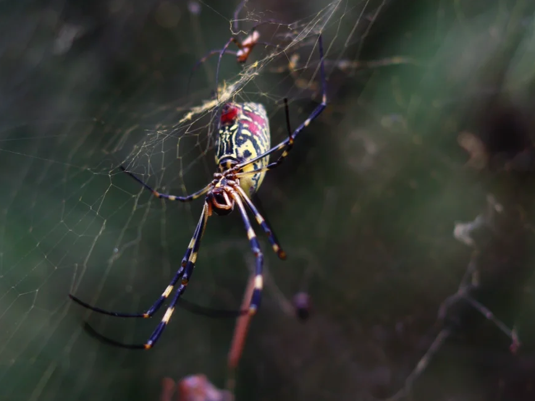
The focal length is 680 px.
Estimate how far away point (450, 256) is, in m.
0.18
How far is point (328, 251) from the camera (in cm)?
19.4
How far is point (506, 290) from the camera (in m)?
0.18
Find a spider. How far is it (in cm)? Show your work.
Position in the image: (224, 199)
Opposite edges: (134, 346), (320, 37)
Apparent size = √((320 − 134)² + (346 − 37)²) = 361 px
True size ≈ 7.2 cm
Distance from the camera = focal length × true size ÷ apparent size = 680 × 7.2 ÷ 361 = 13.6 cm
